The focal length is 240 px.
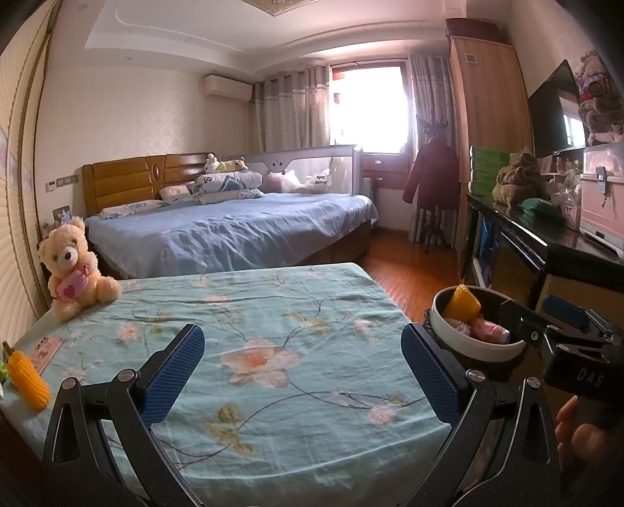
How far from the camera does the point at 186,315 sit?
39.7 centimetres

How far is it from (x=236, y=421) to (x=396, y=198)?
110.93 inches

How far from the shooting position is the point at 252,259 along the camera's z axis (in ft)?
2.717

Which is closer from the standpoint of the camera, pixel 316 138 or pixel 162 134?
pixel 162 134

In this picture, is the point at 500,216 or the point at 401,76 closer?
the point at 500,216

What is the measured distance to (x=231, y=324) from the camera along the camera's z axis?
37.7cm

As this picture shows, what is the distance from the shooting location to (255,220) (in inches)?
36.48

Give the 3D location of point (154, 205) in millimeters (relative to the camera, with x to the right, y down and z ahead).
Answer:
(-1418, -496, 1995)

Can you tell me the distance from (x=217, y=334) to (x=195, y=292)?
6.62 inches

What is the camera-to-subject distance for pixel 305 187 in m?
2.323

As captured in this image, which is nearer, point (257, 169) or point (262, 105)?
point (257, 169)

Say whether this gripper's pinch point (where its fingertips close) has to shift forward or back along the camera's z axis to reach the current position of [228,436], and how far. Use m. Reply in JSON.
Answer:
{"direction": "forward", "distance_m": 0.052}

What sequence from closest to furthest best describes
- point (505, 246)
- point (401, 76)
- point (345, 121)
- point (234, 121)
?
1. point (505, 246)
2. point (401, 76)
3. point (345, 121)
4. point (234, 121)

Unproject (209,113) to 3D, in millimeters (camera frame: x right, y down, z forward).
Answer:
(-1251, -1963, 2715)

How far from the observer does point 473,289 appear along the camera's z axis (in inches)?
15.46

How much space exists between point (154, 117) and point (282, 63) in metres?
1.806

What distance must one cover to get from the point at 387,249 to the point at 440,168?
3.120ft

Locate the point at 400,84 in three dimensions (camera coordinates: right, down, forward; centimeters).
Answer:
(120.2, -207.1, 217.0)

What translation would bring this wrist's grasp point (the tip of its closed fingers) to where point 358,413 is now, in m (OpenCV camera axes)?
(0.062, 0.132, 0.081)

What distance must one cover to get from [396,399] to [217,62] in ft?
11.402

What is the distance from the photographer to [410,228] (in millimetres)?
2564

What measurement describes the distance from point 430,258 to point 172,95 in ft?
11.317

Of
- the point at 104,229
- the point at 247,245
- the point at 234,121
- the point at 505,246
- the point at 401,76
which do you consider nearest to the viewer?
the point at 505,246

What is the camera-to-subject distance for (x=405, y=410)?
0.669 ft

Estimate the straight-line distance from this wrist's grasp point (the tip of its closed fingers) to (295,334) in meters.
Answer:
0.240

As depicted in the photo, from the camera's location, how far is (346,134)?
2.781 m

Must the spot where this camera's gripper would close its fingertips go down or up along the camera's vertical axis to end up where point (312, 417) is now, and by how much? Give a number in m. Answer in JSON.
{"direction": "down", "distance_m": 0.133}
